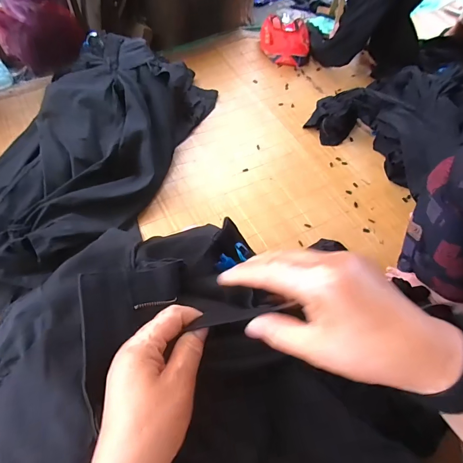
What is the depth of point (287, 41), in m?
1.344
